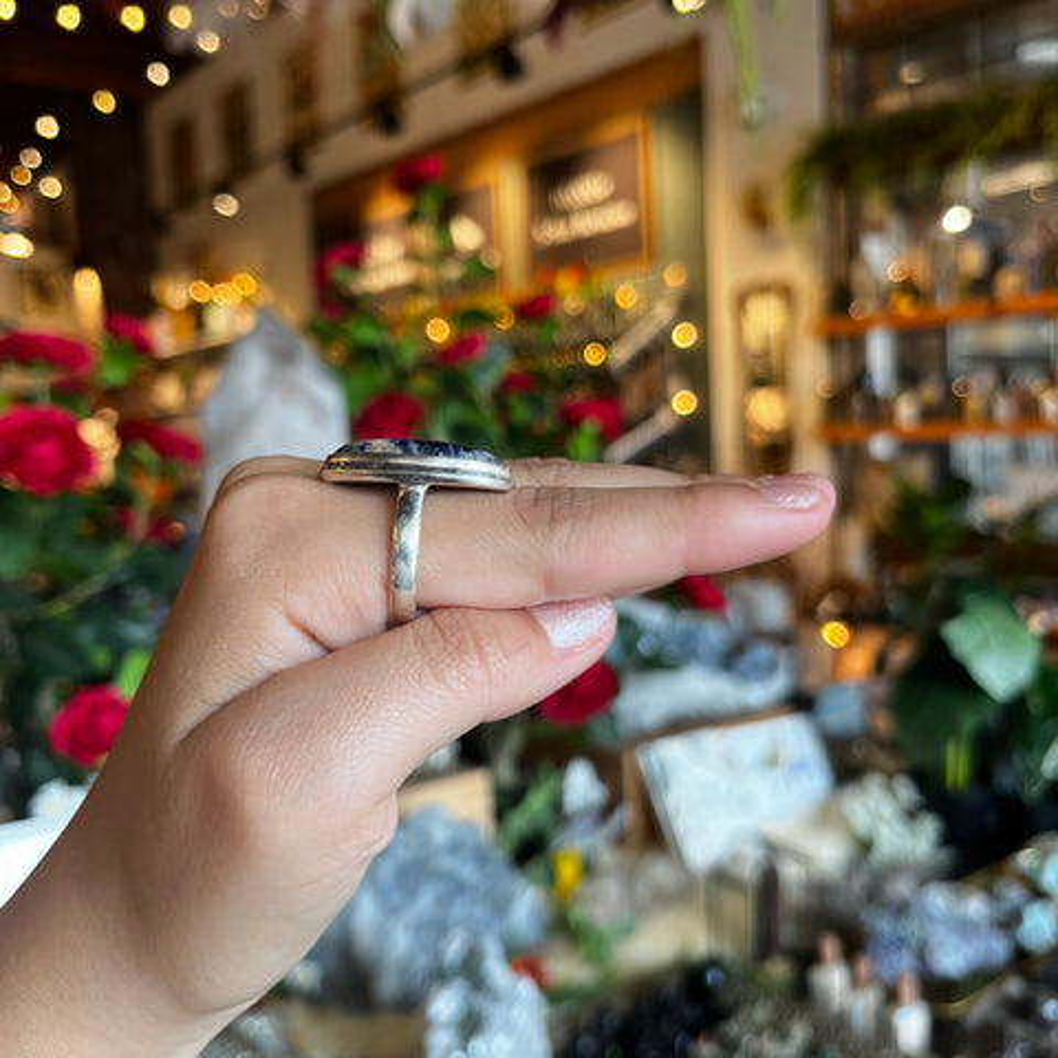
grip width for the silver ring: 27 mm
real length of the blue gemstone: 23 mm
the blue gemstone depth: 232 mm
